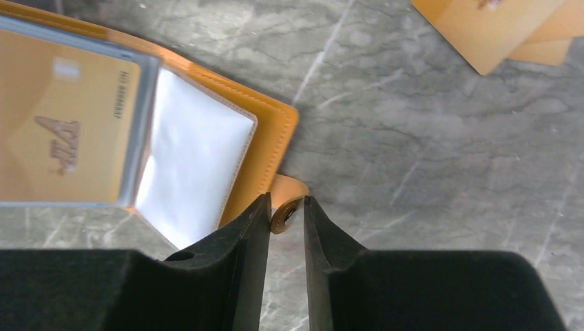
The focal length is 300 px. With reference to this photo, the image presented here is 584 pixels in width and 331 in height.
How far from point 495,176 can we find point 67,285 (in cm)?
19.1

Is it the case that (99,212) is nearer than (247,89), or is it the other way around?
(247,89)

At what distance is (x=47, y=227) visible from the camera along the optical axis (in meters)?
0.197

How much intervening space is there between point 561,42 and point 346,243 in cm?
14.8

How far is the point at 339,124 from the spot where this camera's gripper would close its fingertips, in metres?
0.051

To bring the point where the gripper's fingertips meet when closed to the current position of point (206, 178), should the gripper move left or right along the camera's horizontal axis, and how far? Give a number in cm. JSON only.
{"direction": "left", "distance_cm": 3.8}

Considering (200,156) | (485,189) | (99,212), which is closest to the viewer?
(200,156)

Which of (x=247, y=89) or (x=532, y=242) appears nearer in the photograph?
(x=247, y=89)

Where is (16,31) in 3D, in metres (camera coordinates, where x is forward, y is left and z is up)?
(0.116, 0.110, 0.052)

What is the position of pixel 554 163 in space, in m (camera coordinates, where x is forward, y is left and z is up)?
(0.161, -0.140, 0.001)

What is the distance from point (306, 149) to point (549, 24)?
13.0cm

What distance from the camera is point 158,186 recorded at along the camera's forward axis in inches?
6.32

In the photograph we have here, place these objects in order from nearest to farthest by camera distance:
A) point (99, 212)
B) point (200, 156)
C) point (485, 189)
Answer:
point (200, 156) → point (485, 189) → point (99, 212)

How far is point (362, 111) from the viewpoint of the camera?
0.159m

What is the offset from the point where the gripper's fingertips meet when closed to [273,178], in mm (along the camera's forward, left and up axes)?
(20, 8, 10)

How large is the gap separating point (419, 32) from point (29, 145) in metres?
0.192

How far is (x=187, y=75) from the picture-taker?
0.152 m

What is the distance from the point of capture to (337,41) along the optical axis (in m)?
0.148

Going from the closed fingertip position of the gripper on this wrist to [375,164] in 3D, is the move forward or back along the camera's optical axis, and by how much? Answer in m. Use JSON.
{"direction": "forward", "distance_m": 0.019}

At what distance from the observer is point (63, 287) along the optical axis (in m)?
0.031

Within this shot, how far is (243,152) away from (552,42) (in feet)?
0.511

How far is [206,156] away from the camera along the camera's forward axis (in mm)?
142

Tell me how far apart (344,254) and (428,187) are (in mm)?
113

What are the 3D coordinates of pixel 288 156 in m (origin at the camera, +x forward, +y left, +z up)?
(0.169, 0.005, 0.004)

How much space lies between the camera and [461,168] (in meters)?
0.166

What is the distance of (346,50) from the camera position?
0.489 feet

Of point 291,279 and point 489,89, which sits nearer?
point 489,89
